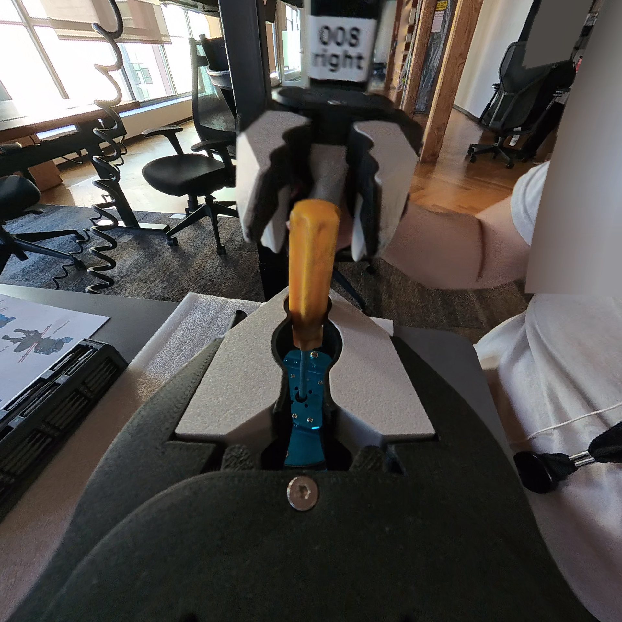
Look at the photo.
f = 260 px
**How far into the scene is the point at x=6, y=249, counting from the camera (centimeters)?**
145 centimeters

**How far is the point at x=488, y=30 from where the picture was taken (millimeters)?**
4510 millimeters

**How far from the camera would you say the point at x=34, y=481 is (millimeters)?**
208 millimeters

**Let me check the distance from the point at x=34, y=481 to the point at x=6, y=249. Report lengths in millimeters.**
1980 millimeters

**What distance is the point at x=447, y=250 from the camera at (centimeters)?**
28 centimeters

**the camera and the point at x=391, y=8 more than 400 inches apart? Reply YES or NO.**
NO

